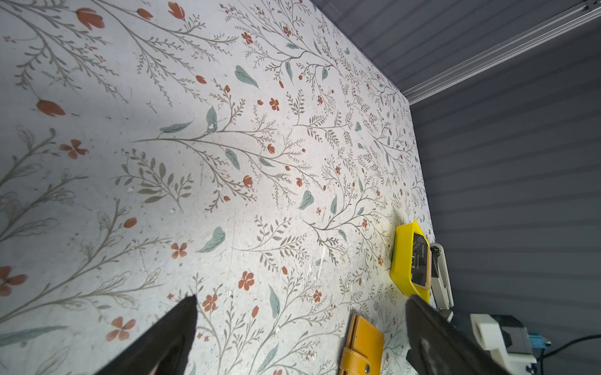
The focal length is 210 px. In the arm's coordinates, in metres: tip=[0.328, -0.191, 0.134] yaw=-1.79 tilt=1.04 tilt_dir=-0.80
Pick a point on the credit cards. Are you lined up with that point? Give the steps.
Credit cards: at (419, 262)
Going straight down, the gripper lands at: (200, 291)
Offset right in the image ≈ 0.396 m
Offset up in the image ≈ 0.023 m
Image right, in the arm's axes = (cos(yaw), sin(yaw)) = (cos(-1.79), sin(-1.79)) = (-0.217, -0.976)
Image up, in the arm's axes = (-sin(yaw), cos(yaw)) = (0.976, -0.217)
Move = offset right * image right + offset up * image up = 0.396 * (-0.217, -0.976) + 0.023 * (0.976, -0.217) = (-0.063, -0.391) m
Target = tip + move = (0.328, -0.191) + (-0.063, -0.391) = (0.265, -0.582) m
Distance to move = sqrt((-0.063)^2 + (-0.391)^2) = 0.396 m
Lined up (within 0.02 m)? 0.396 >= 0.02, so no
